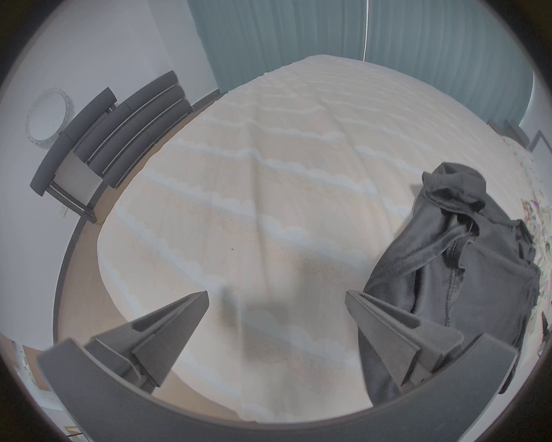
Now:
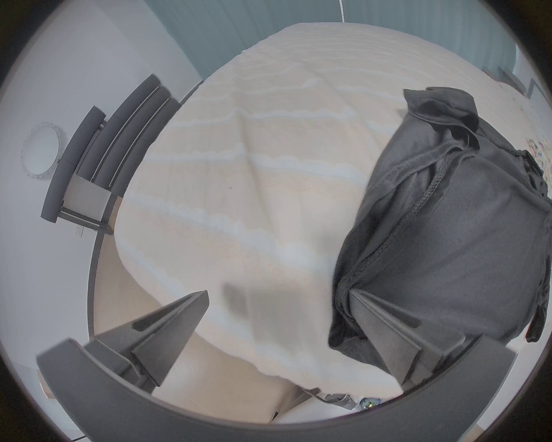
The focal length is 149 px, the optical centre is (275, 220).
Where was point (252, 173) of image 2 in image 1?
[259, 240]
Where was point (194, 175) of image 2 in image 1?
[193, 217]
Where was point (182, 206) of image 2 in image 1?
[176, 252]
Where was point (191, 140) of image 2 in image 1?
[195, 170]
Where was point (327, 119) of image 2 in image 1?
[344, 190]
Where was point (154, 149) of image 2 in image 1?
[153, 164]
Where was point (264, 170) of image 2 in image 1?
[272, 239]
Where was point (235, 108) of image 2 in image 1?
[249, 145]
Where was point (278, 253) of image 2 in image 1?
[276, 334]
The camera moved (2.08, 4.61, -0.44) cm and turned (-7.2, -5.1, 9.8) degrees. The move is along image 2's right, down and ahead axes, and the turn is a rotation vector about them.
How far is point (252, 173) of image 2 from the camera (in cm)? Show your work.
In image 1: (259, 240)
Lens distortion: small
Corrected for the turn = (259, 240) rotated by (7.2, 5.1, -9.8) degrees = (274, 222)
Disparity in y = 222 − 173 = 49 px
Pixels from centre = 222 − 220 = 2 px
Depth = (focal length × move down − pixels from centre × move ahead) ÷ disparity = (149 × 4.61 − 2 × (-0.44)) ÷ 49 = (686.89 − (-0.88)) ÷ 49 = 687.77 ÷ 49 = 14.0 cm
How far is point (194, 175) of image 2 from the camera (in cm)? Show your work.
In image 1: (193, 217)
Lens distortion: too large to triangulate
Depth ≈ 16.2 cm
